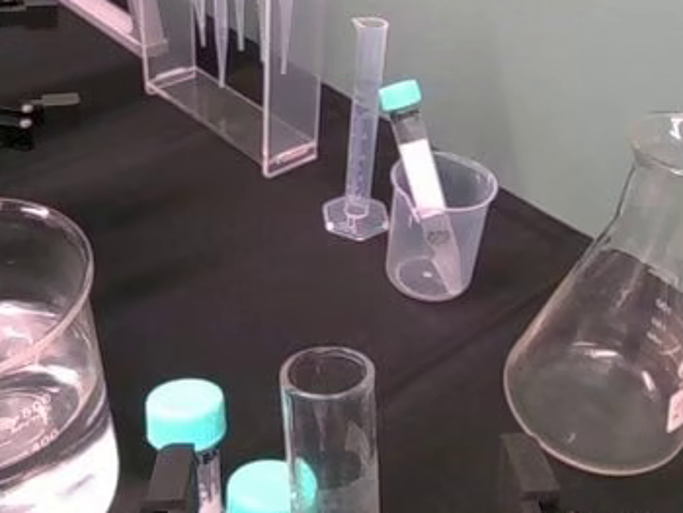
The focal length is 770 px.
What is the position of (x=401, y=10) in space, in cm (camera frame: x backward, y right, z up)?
(-90.3, 7.1, 29.4)

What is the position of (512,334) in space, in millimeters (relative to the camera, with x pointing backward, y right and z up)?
(-417, 90, -41)

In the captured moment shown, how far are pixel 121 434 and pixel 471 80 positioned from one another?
0.630m

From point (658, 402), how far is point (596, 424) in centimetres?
2.7

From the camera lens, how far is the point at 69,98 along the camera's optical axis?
38.8 cm

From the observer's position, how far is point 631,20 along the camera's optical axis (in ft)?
2.246

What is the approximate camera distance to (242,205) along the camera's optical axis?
491 millimetres

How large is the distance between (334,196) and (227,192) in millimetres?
70

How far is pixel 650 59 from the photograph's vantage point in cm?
68.5

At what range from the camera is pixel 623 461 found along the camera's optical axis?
0.344 metres

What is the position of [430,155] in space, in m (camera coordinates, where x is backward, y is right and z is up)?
(-0.405, 0.046, 0.054)

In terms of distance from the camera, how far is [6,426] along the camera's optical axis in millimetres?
244

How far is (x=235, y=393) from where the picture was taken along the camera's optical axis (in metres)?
0.376

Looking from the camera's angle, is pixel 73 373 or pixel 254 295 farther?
pixel 254 295

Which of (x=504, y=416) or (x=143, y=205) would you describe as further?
(x=143, y=205)

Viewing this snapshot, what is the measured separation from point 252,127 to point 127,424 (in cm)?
26.5

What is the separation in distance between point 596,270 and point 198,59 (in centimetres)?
41.1

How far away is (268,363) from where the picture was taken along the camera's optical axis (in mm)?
391

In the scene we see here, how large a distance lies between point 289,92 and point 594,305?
0.251m

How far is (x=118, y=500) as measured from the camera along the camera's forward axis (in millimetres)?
328

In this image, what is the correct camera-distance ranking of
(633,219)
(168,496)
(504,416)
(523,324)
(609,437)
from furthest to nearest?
(523,324)
(504,416)
(609,437)
(633,219)
(168,496)

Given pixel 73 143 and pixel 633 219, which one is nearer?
pixel 633 219

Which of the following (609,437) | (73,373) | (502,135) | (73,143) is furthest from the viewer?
(502,135)
